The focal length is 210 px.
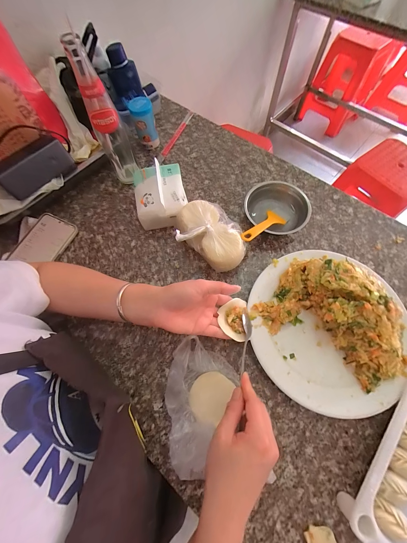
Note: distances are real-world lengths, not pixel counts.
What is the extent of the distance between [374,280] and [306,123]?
5.954ft

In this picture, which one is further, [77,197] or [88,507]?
[77,197]

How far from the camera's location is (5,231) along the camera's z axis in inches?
16.59

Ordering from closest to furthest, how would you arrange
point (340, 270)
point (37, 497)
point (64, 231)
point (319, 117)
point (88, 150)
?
point (37, 497) → point (340, 270) → point (64, 231) → point (88, 150) → point (319, 117)

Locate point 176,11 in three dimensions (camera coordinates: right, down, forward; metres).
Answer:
(-0.060, -0.581, 0.461)

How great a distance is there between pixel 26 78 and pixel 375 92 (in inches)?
87.47

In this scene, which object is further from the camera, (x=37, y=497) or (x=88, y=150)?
(x=88, y=150)

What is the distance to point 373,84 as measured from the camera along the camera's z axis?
1624 millimetres

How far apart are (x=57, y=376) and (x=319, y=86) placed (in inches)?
86.74

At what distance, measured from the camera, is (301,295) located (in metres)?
0.337

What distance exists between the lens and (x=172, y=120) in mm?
553

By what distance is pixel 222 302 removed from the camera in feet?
1.048

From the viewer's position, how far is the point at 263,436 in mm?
216

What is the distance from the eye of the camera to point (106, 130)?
367 millimetres

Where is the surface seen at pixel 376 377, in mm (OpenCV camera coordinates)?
(239, 147, 285)

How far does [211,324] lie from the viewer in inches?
11.81

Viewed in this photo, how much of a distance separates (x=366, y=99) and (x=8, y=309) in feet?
8.096

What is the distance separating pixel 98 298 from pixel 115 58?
0.608m

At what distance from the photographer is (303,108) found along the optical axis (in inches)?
60.92

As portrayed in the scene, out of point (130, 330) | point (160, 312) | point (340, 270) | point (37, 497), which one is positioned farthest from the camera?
point (130, 330)

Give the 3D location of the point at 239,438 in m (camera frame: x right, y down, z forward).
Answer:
(0.038, 0.176, 0.217)

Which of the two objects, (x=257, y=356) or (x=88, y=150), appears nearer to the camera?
(x=257, y=356)

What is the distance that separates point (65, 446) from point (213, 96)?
1373mm
